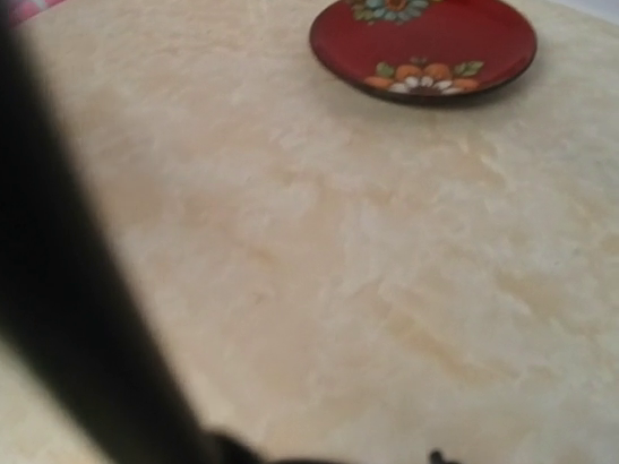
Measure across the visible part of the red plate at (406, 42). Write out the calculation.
Actual span ≈ 15.5 cm
Edges: (310, 43), (535, 43)
Span in the image = 535 - 310 = 225 px
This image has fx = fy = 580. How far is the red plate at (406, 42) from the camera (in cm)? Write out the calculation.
Distance = focal length * actual span / span in the image = 580 * 15.5 / 225 = 40.0 cm
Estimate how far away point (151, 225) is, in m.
0.318
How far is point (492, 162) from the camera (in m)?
0.315
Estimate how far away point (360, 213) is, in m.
0.303
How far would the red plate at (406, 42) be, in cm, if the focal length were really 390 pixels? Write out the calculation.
Distance = focal length * actual span / span in the image = 390 * 15.5 / 225 = 26.9 cm
